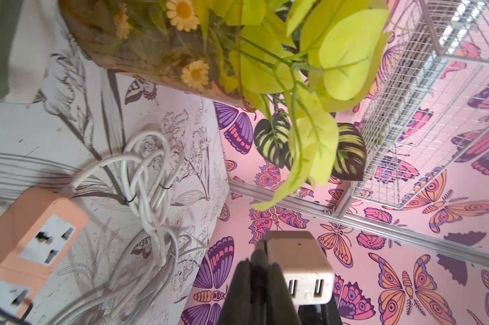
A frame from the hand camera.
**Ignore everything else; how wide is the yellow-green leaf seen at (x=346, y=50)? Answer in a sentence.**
My estimate is 31 mm.

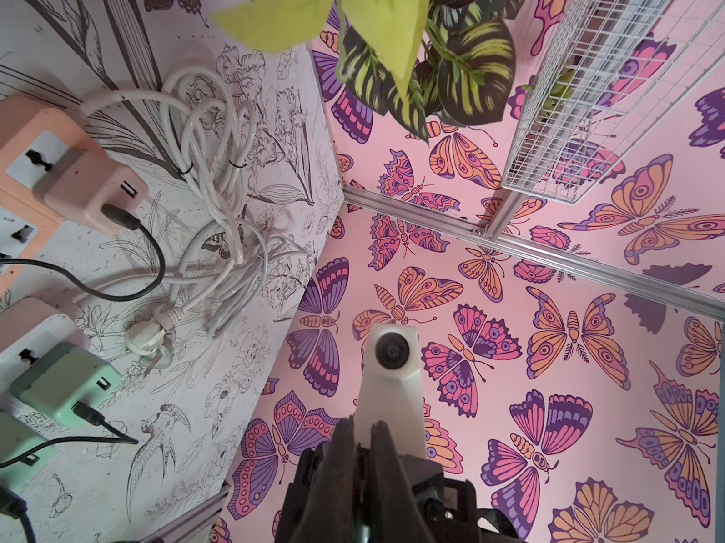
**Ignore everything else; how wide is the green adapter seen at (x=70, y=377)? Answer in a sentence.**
My estimate is 53 mm.

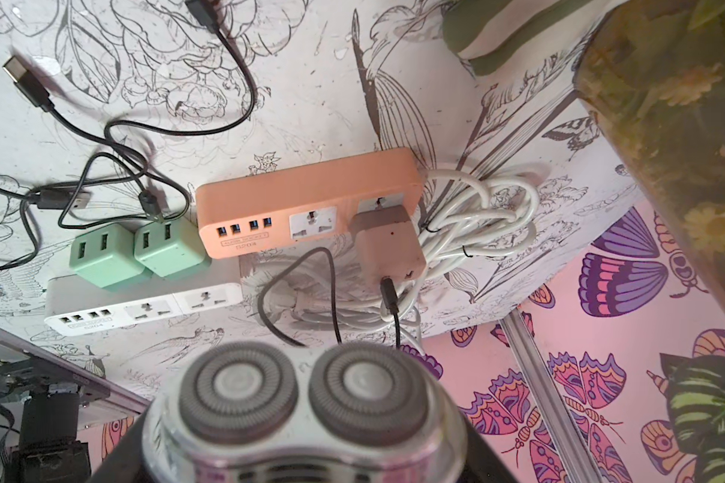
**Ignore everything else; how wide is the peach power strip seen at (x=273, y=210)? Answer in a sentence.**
My estimate is 52 mm.

